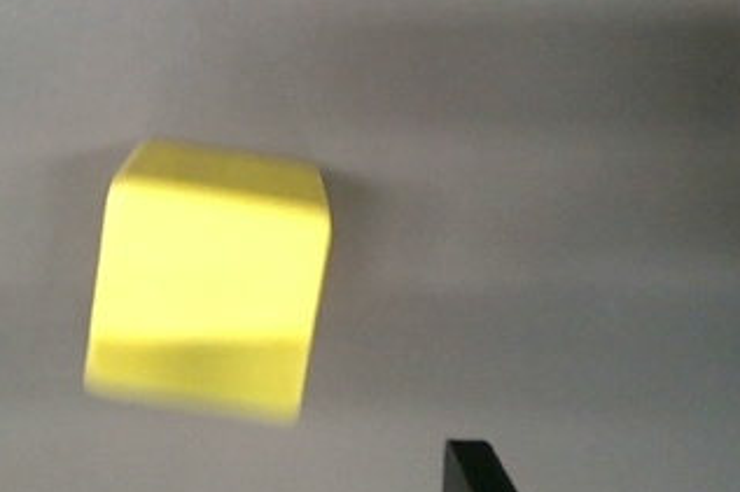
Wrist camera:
Planning a pinch grasp on the yellow block: how wide is it? (Unit: meters) Digits only. -> 0.048
Report the depth value at the yellow block. (Unit: meters) Digits only. -> 0.193
